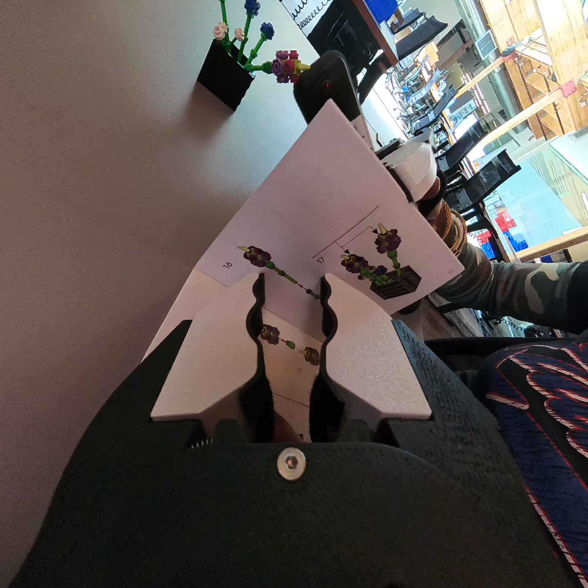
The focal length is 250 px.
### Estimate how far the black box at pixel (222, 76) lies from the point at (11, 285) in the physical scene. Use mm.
I'd say 213 millimeters.

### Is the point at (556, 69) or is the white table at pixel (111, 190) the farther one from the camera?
The more distant is the point at (556, 69).

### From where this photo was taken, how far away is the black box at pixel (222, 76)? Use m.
0.201 meters.

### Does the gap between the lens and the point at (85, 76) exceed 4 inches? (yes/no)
yes

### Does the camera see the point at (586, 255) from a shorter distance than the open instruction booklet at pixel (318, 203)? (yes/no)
no

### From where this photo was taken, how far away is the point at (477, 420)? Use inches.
Its depth is about 2.4 inches.

